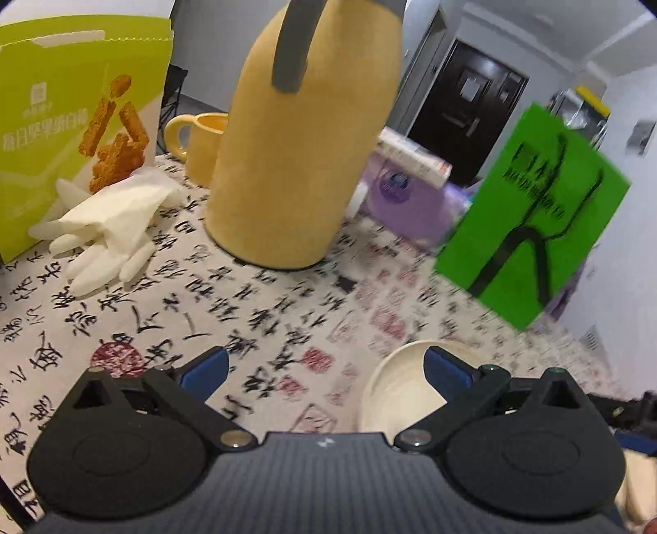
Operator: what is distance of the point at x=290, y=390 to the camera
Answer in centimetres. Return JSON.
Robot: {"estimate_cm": 20.1}
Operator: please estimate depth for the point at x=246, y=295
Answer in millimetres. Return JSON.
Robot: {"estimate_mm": 250}
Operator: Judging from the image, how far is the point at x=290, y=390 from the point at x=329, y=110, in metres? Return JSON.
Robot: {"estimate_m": 0.199}
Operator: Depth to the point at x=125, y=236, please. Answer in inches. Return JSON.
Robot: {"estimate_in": 8.2}
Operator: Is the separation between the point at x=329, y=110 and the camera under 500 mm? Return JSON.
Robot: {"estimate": true}
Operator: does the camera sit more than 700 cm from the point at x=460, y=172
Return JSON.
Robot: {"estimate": false}
